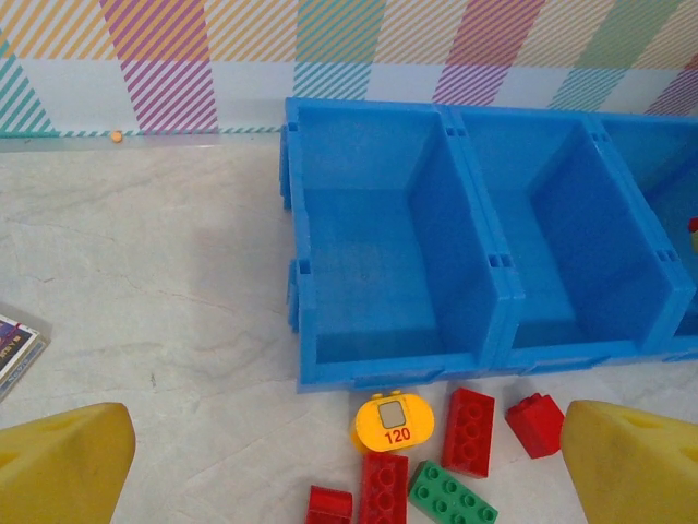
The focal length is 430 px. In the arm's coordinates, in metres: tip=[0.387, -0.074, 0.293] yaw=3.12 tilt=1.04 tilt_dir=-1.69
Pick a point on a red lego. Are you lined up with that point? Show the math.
Red lego: pixel (471, 409)
Spot straight below the gripper: (285, 507)
Error right in the image ≈ 0.148 m
Error up in the image ≈ 0.071 m
Image right, in the arm's axes = (cos(yaw), sin(yaw)) = (cos(3.12), sin(3.12)) = (-1.000, 0.022)
Image up, in the arm's axes = (-sin(yaw), cos(yaw)) = (-0.022, -1.000)
Move = error right * image right + error up * image up = 0.148 * (-1.000, 0.022) + 0.071 * (-0.022, -1.000) = (-0.150, -0.068) m
Goal = tip + move = (0.387, -0.074) + (-0.150, -0.068) = (0.237, -0.142) m
Length of the move = sqrt((-0.150)^2 + (-0.068)^2) = 0.165 m
Lined up (within 0.02 m)? 0.165 >= 0.02, so no
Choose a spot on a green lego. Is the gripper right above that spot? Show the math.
Green lego: pixel (437, 493)
Spot straight below the gripper: (285, 507)
Error right in the image ≈ 0.113 m
Error up in the image ≈ 0.008 m
Image right, in the arm's axes = (cos(yaw), sin(yaw)) = (cos(3.12), sin(3.12)) = (-1.000, 0.022)
Image up, in the arm's axes = (-sin(yaw), cos(yaw)) = (-0.022, -1.000)
Move = error right * image right + error up * image up = 0.113 * (-1.000, 0.022) + 0.008 * (-0.022, -1.000) = (-0.113, -0.006) m
Goal = tip + move = (0.387, -0.074) + (-0.113, -0.006) = (0.274, -0.080) m
Length of the move = sqrt((-0.113)^2 + (-0.006)^2) = 0.113 m
Lined up (within 0.02 m)? 0.113 >= 0.02, so no
